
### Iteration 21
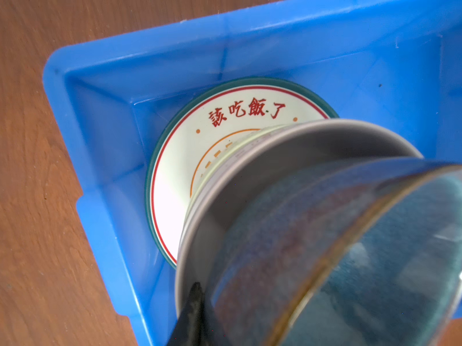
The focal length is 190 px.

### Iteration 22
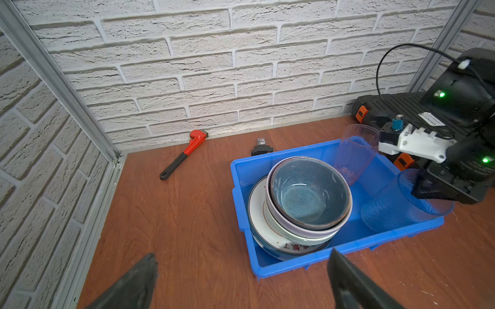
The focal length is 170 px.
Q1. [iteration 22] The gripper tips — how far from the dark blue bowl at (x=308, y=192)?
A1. around 12.5 inches

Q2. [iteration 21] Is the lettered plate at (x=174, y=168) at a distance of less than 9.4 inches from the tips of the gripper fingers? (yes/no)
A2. yes

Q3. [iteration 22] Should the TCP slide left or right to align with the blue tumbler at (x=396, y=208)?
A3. right

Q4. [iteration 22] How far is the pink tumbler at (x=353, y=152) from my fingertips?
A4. around 15.9 inches

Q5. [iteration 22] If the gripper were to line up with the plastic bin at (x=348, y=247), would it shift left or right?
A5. right

